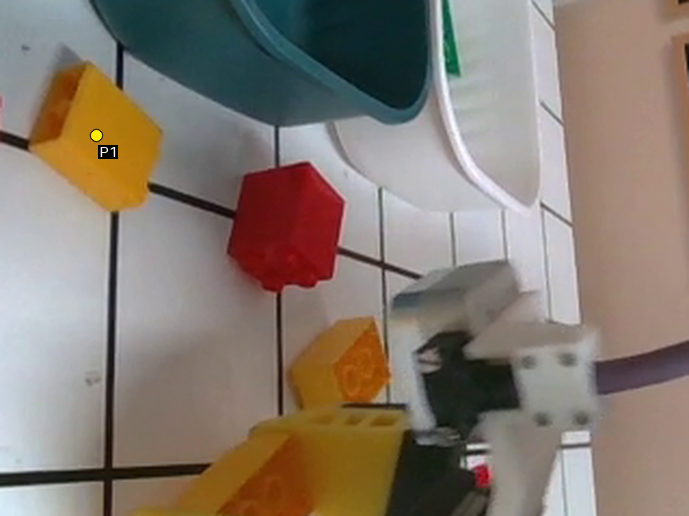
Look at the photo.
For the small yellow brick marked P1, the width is 0.043m.
